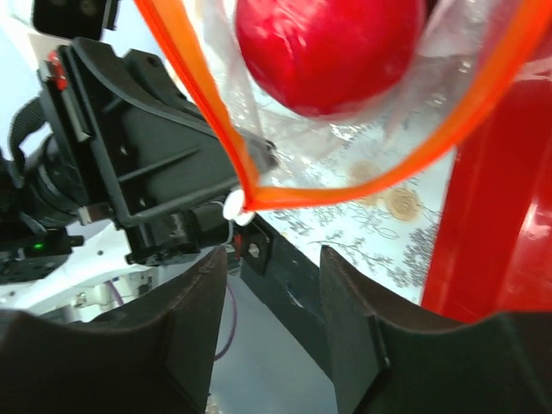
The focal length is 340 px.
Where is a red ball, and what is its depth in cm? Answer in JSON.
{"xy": [323, 56], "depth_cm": 11.9}
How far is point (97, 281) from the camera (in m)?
0.418
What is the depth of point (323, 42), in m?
0.116
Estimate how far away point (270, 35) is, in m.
0.123
